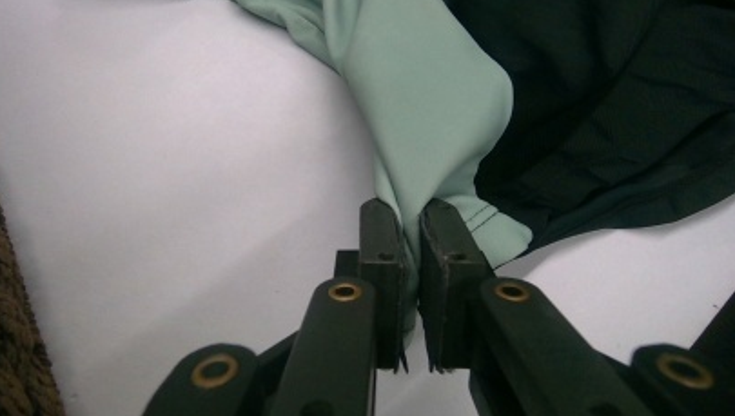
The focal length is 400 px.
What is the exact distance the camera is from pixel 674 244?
0.154m

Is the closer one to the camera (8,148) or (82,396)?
(82,396)

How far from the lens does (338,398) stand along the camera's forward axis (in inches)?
1.95

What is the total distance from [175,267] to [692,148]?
0.224 m

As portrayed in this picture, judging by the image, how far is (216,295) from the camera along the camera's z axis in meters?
0.135

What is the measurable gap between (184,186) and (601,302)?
0.536 ft

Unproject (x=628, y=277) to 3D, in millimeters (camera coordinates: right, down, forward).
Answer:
(97, 26, 146)

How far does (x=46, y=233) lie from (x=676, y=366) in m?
0.184

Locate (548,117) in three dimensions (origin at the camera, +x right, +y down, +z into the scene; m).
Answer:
(0.086, -0.043, 0.186)

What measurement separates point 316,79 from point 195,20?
0.260ft

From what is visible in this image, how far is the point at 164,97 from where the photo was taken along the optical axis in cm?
18.0

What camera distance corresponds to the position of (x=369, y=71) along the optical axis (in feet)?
0.445

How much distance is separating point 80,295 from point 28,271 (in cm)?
2.2

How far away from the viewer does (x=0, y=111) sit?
17.0cm

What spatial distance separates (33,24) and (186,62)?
0.086 metres

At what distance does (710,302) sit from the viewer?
0.143 m

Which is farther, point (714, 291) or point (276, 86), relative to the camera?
point (276, 86)

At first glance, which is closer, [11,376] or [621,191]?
[11,376]

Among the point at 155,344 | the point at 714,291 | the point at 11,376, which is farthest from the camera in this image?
the point at 714,291

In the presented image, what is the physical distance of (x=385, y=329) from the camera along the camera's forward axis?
79mm

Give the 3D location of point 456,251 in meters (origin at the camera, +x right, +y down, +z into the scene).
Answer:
(0.018, 0.009, 0.081)

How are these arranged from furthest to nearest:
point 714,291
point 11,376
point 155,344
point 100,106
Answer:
1. point 100,106
2. point 714,291
3. point 155,344
4. point 11,376

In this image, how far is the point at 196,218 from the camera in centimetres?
14.9
